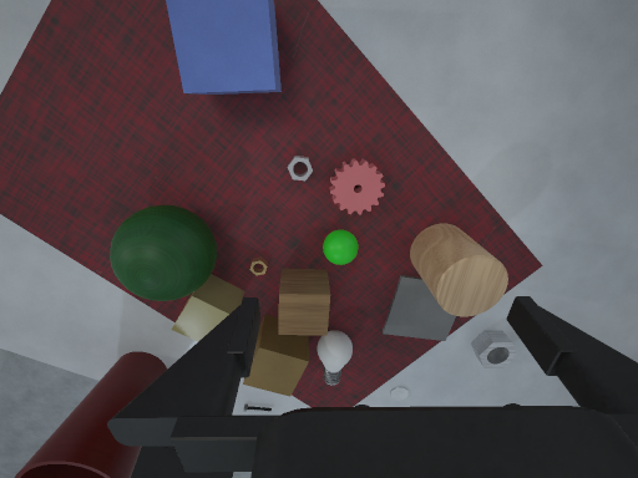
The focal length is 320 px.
What is the distance between the camera and the block near <226, 45>?
(a) 0.16 meters
(b) 0.09 meters
Answer: a
Let me know the depth of the ball near <340, 247>.
(a) 0.11 meters
(b) 0.05 meters
(c) 0.23 meters
Answer: c
The nut near <300, 176> is how far from the camera?
(a) 0.15 meters
(b) 0.23 meters
Answer: b
What's the 3D distance the cube near <304, 301> to point <156, 466>?
(a) 3.03 meters
(b) 1.38 meters
Answer: b
Estimate the camera's range to the cylinder near <457, 270>.
(a) 0.31 meters
(b) 0.21 meters
(c) 0.14 meters
Answer: b
Which is farther out, point <474, 279> or point <6, 366>?
(a) point <6, 366>
(b) point <474, 279>
Answer: a
Tell me the distance between the camera and point <573, 21>.
(a) 0.12 meters
(b) 0.21 meters
Answer: b
